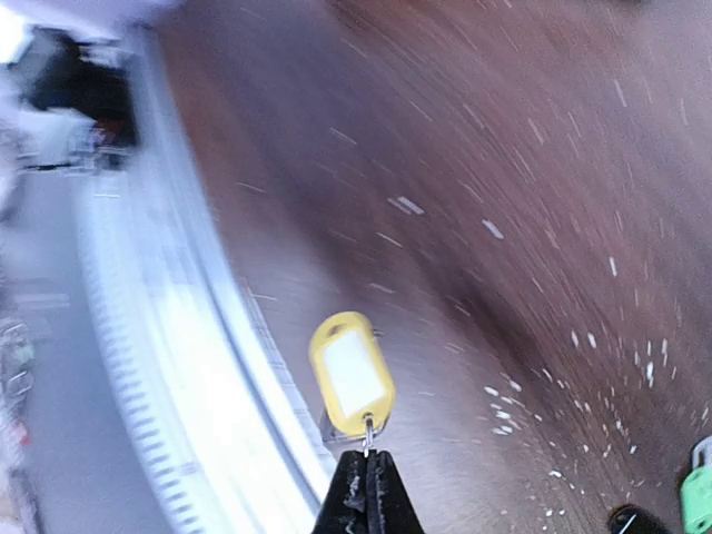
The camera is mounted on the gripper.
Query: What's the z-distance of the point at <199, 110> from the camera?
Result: Roughly 301 millimeters.
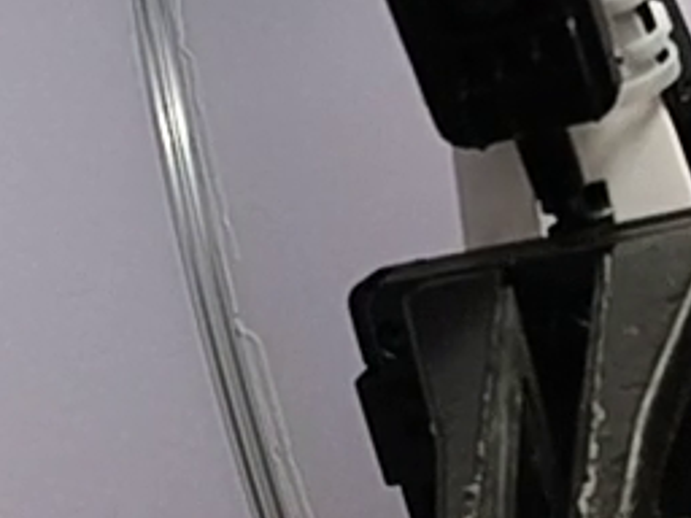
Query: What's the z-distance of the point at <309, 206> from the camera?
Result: Roughly 950 millimeters.
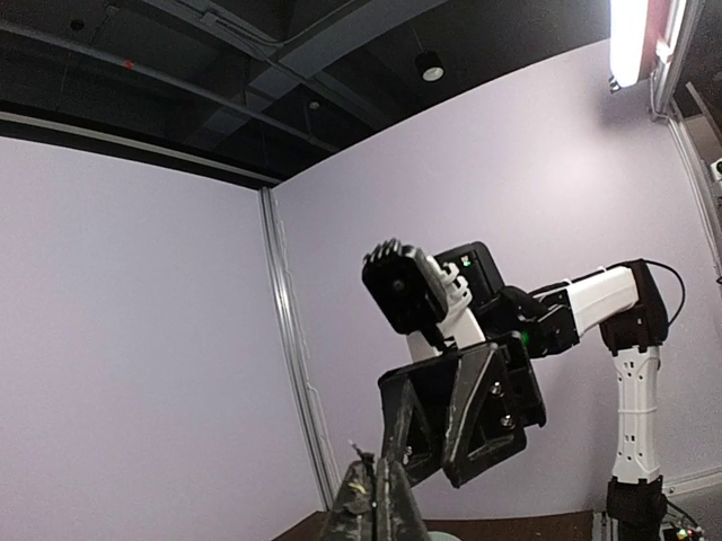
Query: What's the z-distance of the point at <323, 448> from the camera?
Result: Roughly 971 millimeters.
